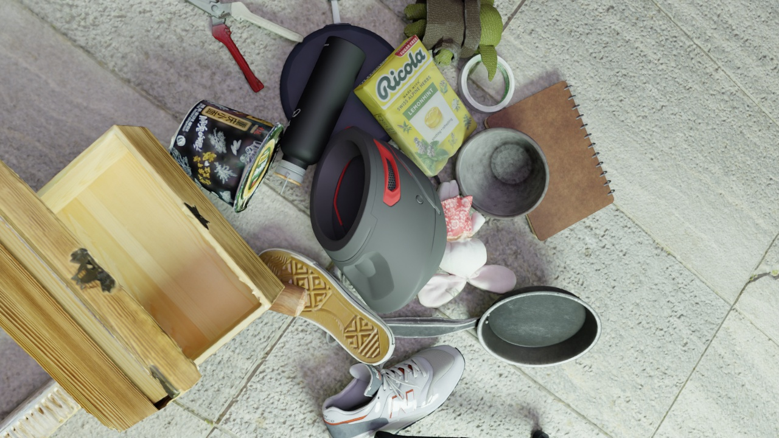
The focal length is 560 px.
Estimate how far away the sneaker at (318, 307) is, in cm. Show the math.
Edges: (265, 250), (388, 359)
Actual size across the view: about 24.3 cm
Size in pixels = sqrt((388 - 265)^2 + (359 - 250)^2) = 164 px
Depth = focal length * actual size / size in pixels = 560 * 24.3 / 164 = 83.0 cm
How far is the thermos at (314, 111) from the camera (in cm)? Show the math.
Edges: (350, 42), (286, 180)
Actual size across the view: about 21.7 cm
Size in pixels = sqrt((350 - 286)^2 + (180 - 42)^2) = 152 px
Depth = focal length * actual size / size in pixels = 560 * 21.7 / 152 = 79.9 cm
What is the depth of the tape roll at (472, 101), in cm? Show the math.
Edges: (480, 54), (480, 112)
Actual size across the view: about 9.3 cm
Size in pixels = 112 - 54 = 58 px
Depth = focal length * actual size / size in pixels = 560 * 9.3 / 58 = 89.8 cm
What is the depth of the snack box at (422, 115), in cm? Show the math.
Edges: (381, 63), (455, 153)
Actual size across the view: about 17.6 cm
Size in pixels = sqrt((455 - 381)^2 + (153 - 63)^2) = 117 px
Depth = focal length * actual size / size in pixels = 560 * 17.6 / 117 = 84.2 cm
